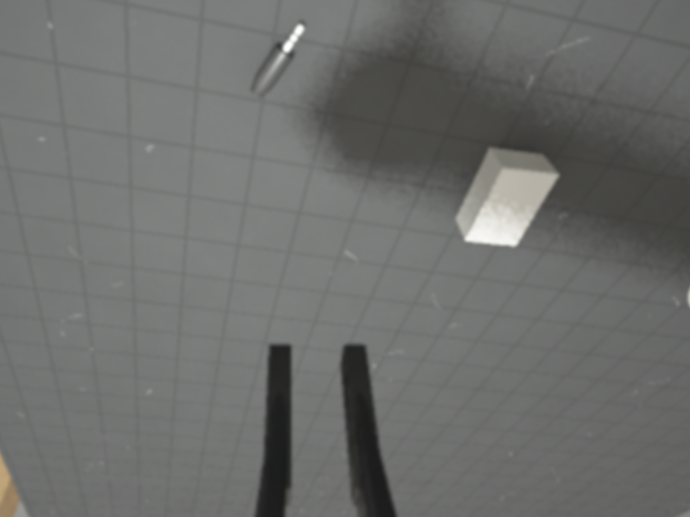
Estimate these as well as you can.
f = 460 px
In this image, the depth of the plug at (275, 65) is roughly 21 centimetres.
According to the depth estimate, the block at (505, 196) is 27 centimetres from the camera.
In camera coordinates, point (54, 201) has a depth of 26 centimetres.
